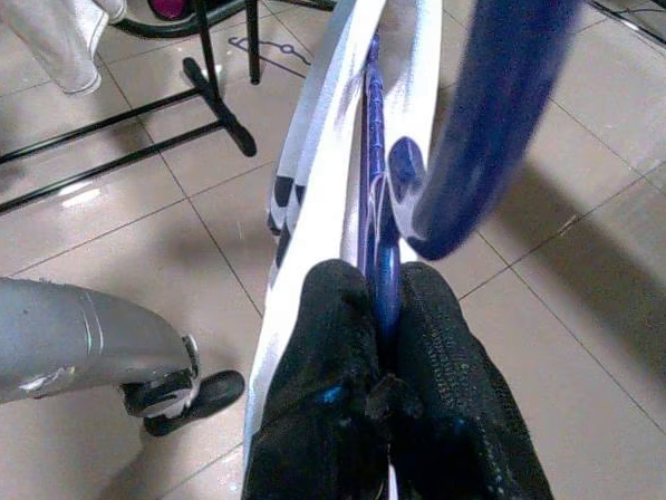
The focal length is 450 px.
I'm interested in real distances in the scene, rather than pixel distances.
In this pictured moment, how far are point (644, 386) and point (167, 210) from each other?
1.162 meters

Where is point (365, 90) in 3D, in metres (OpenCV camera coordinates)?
(0.010, -0.050, 0.142)

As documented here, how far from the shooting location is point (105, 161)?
1.191 meters

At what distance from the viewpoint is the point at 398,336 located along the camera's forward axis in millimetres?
74

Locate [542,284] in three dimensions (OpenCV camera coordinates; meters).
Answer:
(0.501, 0.082, 1.055)

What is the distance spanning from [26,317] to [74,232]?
0.799 metres

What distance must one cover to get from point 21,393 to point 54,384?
0.079 feet

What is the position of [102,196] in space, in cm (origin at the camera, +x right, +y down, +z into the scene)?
(-57.4, -13.1, 112.9)

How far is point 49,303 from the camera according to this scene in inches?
15.38

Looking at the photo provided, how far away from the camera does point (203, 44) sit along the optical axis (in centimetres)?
113.9

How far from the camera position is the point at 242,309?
3.197 feet

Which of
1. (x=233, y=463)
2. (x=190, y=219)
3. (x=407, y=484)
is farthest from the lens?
(x=190, y=219)

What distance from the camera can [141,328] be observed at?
502mm

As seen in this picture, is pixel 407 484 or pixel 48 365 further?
pixel 48 365

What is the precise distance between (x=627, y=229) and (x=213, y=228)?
106.0 centimetres

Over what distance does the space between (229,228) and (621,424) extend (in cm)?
96.0

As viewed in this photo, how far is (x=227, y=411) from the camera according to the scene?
876 millimetres

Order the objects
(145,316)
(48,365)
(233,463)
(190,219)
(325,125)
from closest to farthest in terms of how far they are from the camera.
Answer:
(325,125) < (48,365) < (145,316) < (233,463) < (190,219)

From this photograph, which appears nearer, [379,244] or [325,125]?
[379,244]

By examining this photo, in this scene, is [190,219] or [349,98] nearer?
[349,98]

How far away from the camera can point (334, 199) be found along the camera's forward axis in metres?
0.137

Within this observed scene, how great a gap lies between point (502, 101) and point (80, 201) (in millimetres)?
1249

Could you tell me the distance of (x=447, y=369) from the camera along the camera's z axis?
0.063m
